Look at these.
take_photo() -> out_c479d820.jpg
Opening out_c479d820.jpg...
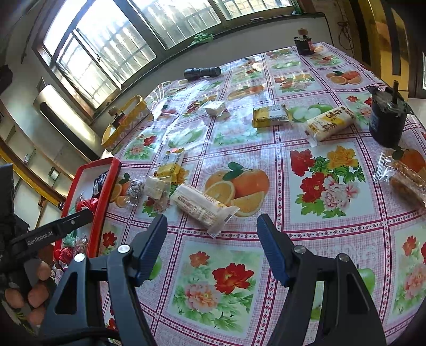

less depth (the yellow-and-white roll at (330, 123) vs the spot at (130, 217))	The yellow-and-white roll at (330, 123).
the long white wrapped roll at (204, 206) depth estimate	7.4 inches.
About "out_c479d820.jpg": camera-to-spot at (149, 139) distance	14.8 inches.
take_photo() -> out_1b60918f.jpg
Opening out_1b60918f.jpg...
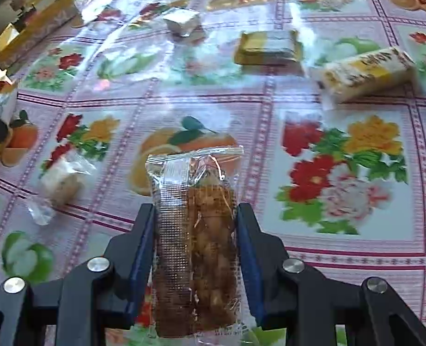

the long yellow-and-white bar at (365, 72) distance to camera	7.3 inches.
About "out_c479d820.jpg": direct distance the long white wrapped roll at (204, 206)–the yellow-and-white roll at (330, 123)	7.6 inches.
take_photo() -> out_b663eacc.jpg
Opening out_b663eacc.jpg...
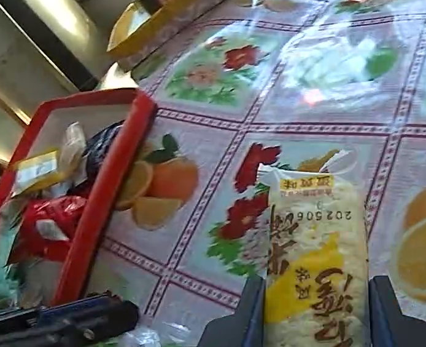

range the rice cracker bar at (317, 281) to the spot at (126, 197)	8.7 inches.
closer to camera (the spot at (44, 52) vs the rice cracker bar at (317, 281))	The rice cracker bar at (317, 281).
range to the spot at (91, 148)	12.5 inches.
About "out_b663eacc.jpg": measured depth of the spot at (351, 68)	10.1 inches.
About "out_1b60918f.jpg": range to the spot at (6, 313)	2.1 inches.
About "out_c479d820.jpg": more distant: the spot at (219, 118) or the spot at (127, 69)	The spot at (127, 69).
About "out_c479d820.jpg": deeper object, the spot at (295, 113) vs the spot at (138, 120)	The spot at (138, 120).
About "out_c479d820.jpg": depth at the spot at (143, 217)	10.0 inches.
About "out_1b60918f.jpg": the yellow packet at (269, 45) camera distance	9.2 inches.
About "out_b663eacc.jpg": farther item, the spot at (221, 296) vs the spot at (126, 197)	The spot at (126, 197).
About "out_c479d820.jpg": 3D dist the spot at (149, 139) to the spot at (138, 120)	4.3 inches.
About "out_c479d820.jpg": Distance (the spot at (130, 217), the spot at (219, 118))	9.9 inches.
